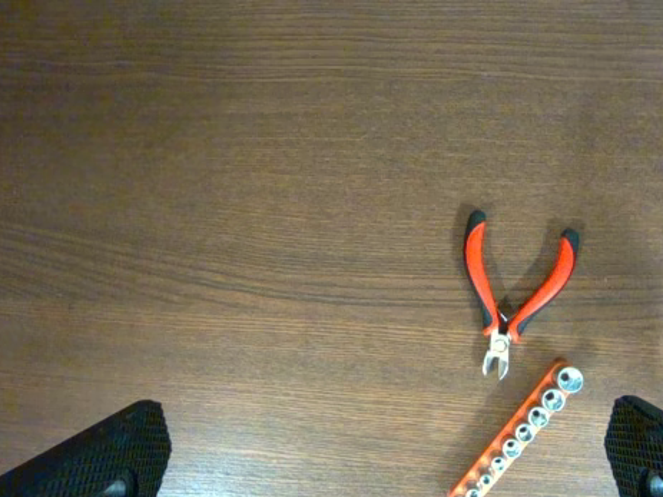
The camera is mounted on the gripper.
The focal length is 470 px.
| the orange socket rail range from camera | 0.299 meters |
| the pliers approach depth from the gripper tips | 0.185 meters |
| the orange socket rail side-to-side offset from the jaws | right by 0.111 meters |
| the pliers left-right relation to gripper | right |
